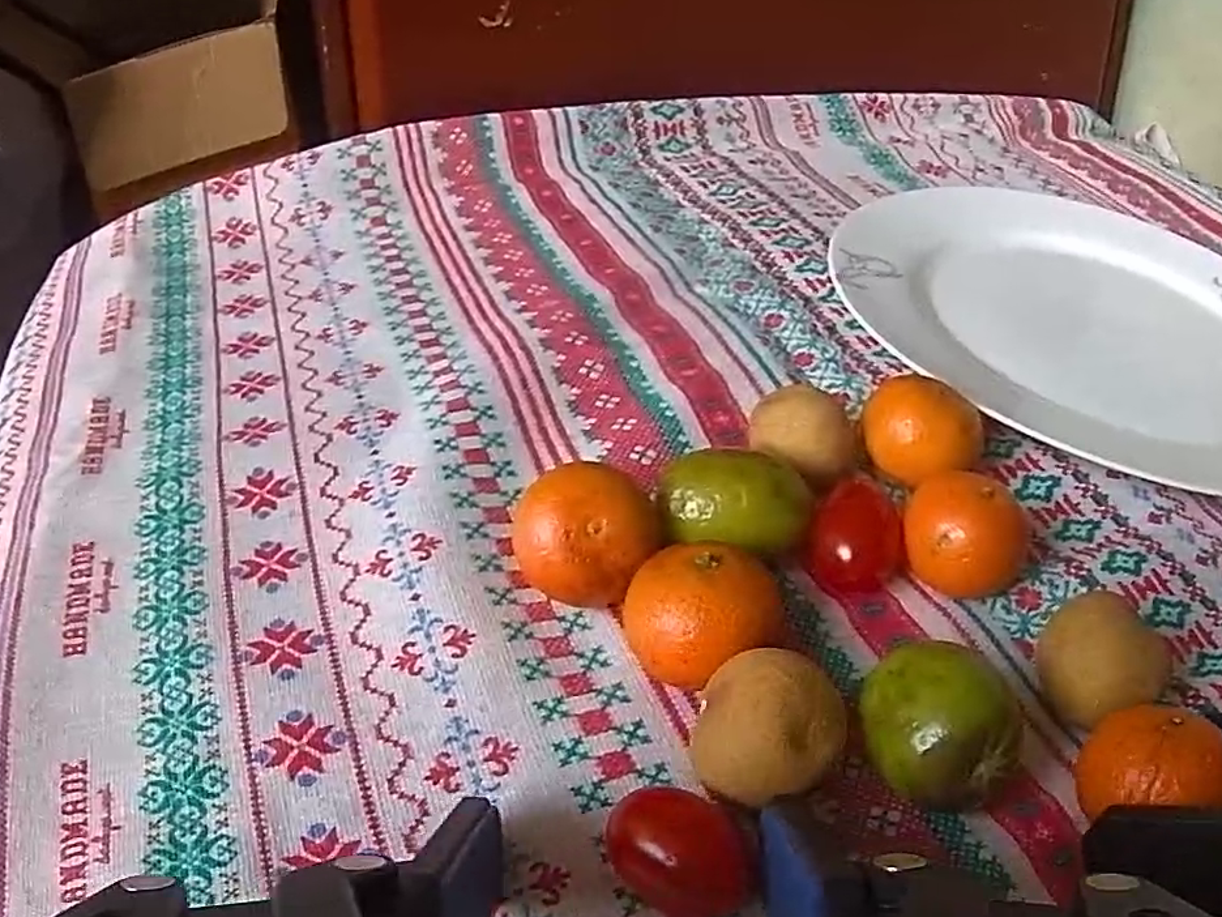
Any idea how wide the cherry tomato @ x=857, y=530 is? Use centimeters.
2.2 cm

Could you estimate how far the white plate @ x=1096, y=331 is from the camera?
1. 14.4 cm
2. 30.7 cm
2. 30.7 cm

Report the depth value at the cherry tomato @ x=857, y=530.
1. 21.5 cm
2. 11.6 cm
1. 21.5 cm

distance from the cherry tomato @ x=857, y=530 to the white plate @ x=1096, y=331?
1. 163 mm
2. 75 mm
1. 163 mm

